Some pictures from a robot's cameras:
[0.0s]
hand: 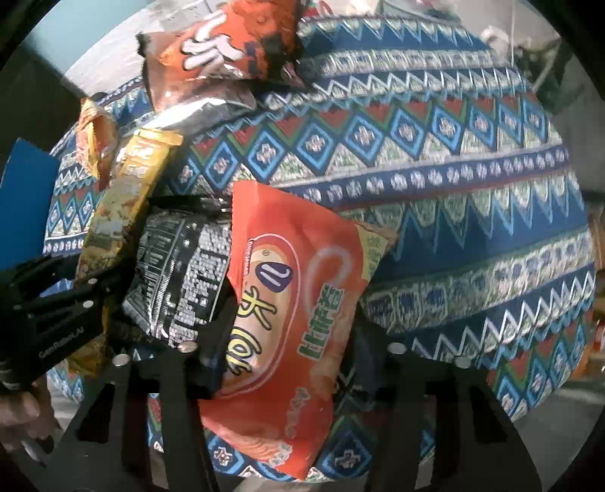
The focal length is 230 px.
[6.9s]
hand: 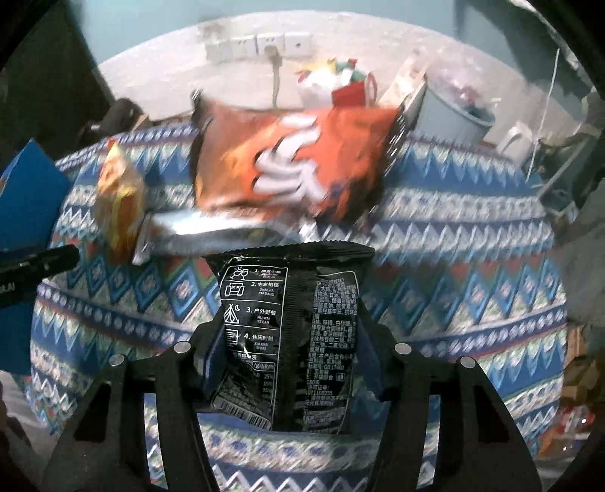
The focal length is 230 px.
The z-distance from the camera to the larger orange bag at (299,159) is 125 mm.
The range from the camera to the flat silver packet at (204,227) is 164 mm.
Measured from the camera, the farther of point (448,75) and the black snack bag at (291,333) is point (448,75).
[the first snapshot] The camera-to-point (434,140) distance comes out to 137 mm.
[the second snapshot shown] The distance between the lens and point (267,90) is 681 mm.
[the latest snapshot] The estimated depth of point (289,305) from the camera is 101 mm.
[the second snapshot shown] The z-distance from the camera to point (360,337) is 93 mm.
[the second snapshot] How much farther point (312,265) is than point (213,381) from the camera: 40 mm.
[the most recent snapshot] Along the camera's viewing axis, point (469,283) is 162 mm out.
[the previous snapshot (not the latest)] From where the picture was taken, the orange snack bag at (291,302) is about 91 mm away.
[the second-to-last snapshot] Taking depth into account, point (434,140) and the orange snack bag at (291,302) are 153 mm apart.
